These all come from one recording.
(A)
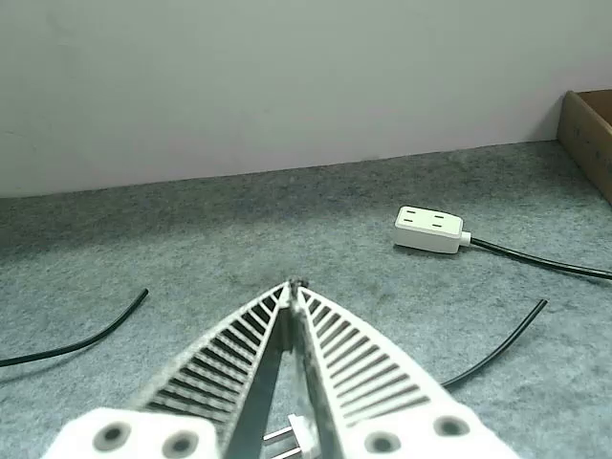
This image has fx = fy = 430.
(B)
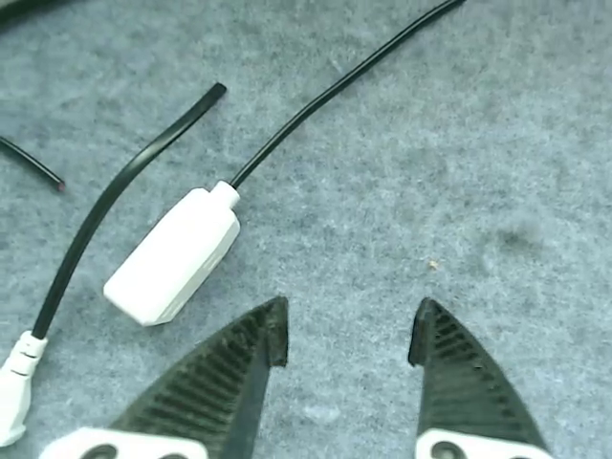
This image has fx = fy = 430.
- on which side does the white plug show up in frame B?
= left
